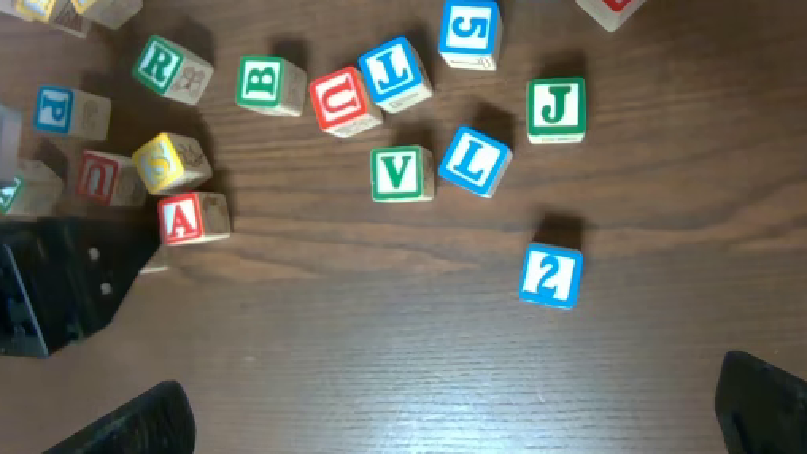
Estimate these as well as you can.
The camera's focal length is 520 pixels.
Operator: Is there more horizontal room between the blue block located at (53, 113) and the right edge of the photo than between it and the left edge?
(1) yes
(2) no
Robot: 1
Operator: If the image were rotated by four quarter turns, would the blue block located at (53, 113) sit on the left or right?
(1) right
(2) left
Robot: 2
